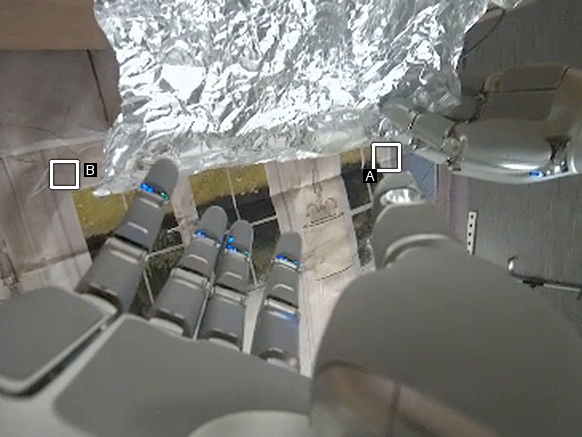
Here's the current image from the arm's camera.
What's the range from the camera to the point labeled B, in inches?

Approx. 20.0 inches

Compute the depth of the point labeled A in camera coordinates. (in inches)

Approx. 34.9 inches

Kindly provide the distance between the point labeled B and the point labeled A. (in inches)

Approx. 26.8 inches

